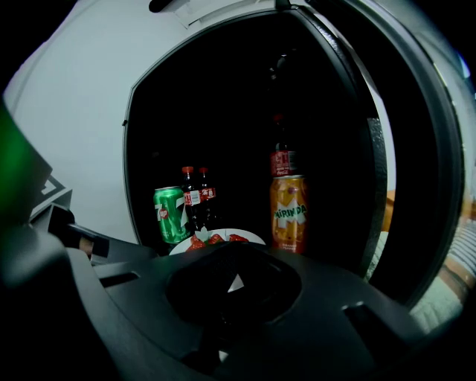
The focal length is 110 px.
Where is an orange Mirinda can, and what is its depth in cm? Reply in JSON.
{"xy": [288, 192], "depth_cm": 13.5}
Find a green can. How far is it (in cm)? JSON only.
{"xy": [169, 200], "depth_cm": 18.9}
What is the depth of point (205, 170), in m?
0.31
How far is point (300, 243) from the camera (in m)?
0.13
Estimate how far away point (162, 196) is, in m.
0.19
